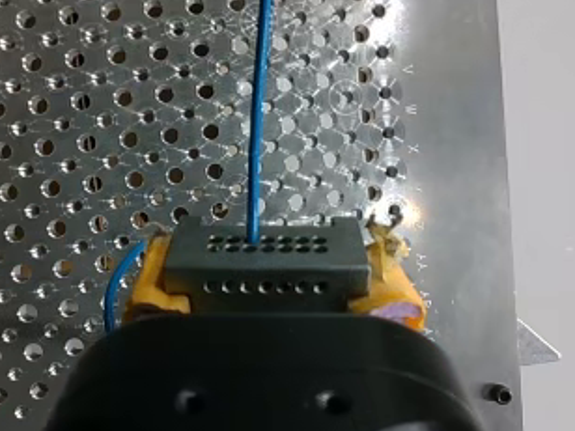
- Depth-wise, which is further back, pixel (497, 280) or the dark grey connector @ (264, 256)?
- Pixel (497, 280) is the farther one.
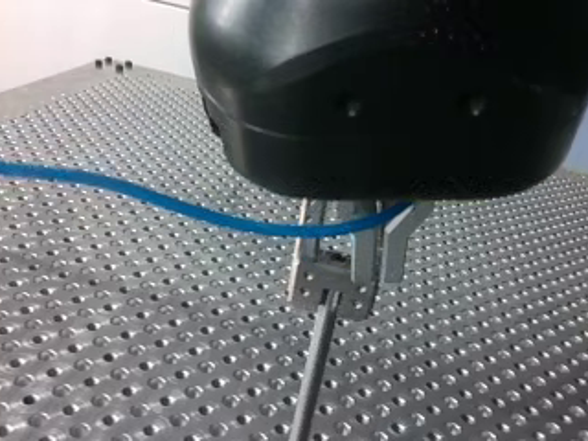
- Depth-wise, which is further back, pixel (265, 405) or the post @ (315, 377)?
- Pixel (265, 405) is the farther one.
